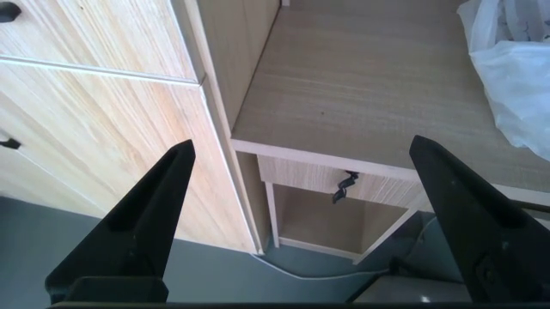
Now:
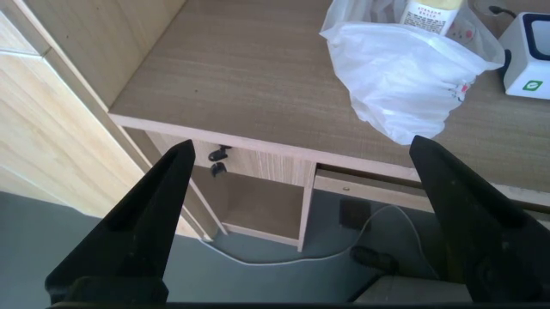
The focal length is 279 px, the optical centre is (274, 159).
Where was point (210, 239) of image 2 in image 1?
[262, 253]
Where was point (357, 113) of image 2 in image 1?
[508, 138]
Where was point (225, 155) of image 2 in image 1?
[353, 182]
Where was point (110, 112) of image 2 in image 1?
[233, 137]
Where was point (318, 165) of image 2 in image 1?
hidden
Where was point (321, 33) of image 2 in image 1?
[471, 53]
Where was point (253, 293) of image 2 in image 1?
out of view
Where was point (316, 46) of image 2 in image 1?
[434, 62]
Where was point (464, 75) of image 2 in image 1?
out of view
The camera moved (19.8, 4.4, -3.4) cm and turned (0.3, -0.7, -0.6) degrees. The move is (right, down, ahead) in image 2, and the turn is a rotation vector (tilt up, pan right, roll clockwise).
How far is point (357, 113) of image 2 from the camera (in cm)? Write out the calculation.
In image 1: (508, 138)
Lens distortion: small
Corrected for the turn = (508, 138) rotated by (-0.3, 0.7, 0.6) degrees = (514, 142)
Disparity in x = 514 - 357 = 157 px
Pixels from centre = 514 - 274 = 240 px
Depth = (focal length * move right - pixels from centre * move ahead) / disparity = (279 * 19.8 - 240 * (-3.4)) / 157 = (5524.2 - (-816)) / 157 = 6340.2 / 157 = 40.4 cm
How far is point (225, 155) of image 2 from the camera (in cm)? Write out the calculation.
In image 1: (353, 182)
Lens distortion: small
Corrected for the turn = (353, 182) rotated by (-0.3, 0.7, 0.6) degrees = (356, 184)
Disparity in x = 356 - 225 = 131 px
Pixels from centre = 356 - 274 = 82 px
Depth = (focal length * move right - pixels from centre * move ahead) / disparity = (279 * 19.8 - 82 * (-3.4)) / 131 = (5524.2 - (-278.8)) / 131 = 5803 / 131 = 44.3 cm
